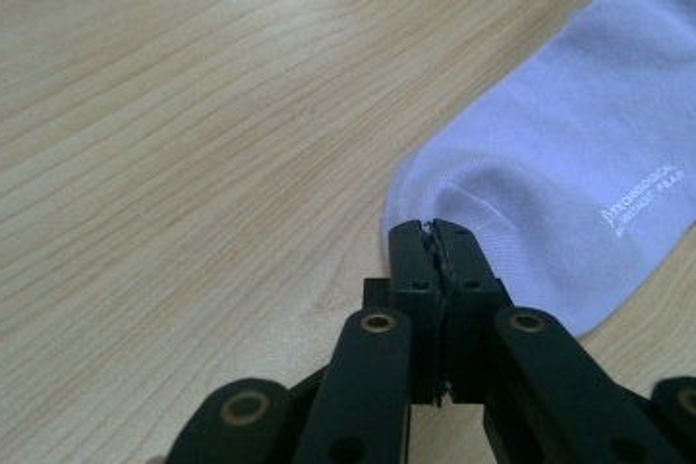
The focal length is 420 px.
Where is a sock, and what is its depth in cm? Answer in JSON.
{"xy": [580, 165], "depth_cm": 14.6}
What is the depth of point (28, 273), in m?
0.130
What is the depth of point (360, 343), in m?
0.066
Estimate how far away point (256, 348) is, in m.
0.125
